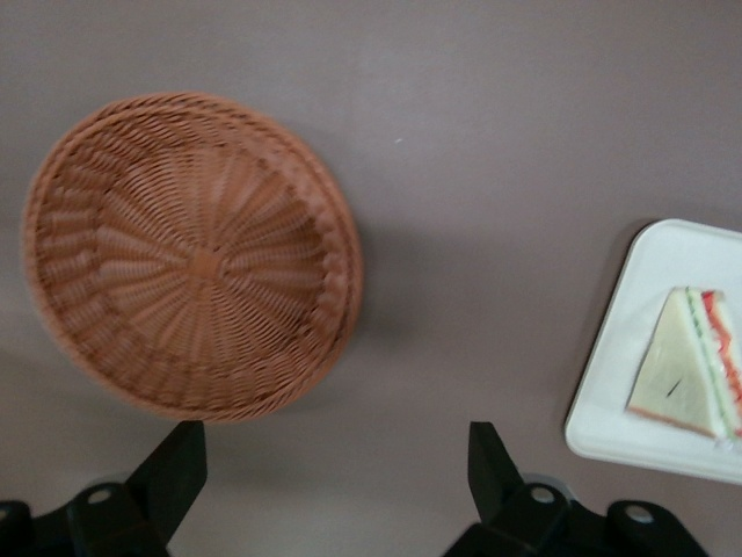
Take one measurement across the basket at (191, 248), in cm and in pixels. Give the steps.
Real size ~ 28.8 cm
Opposite edges: (26, 257), (361, 257)
Apparent size = 361 - 26 = 335 px
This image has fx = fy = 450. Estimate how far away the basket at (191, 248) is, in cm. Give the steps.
Depth = focal length * real size / apparent size = 450 * 28.8 / 335 = 38.7 cm
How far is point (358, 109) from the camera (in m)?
0.403
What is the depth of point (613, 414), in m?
0.484
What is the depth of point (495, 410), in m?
0.487
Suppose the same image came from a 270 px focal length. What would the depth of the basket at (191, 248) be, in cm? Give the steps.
Depth = focal length * real size / apparent size = 270 * 28.8 / 335 = 23.2 cm
